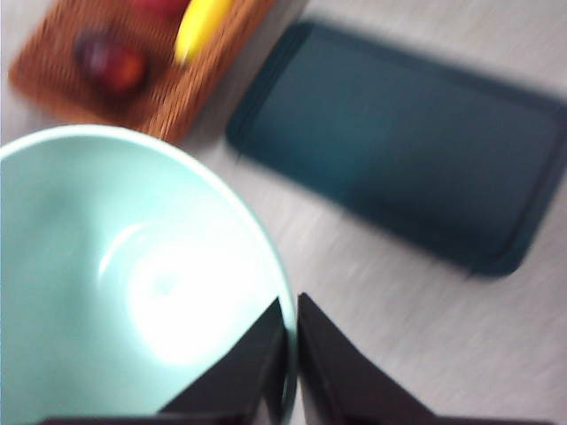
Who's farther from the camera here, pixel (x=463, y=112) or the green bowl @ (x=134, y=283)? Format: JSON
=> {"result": "pixel (x=463, y=112)"}
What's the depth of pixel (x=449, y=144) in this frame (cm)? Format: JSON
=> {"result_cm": 32.2}
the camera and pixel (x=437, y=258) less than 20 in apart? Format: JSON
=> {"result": true}
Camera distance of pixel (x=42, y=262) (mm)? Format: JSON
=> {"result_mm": 156}
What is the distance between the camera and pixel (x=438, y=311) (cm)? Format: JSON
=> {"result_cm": 29.3}
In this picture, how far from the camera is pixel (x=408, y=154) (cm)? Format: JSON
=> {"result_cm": 32.7}
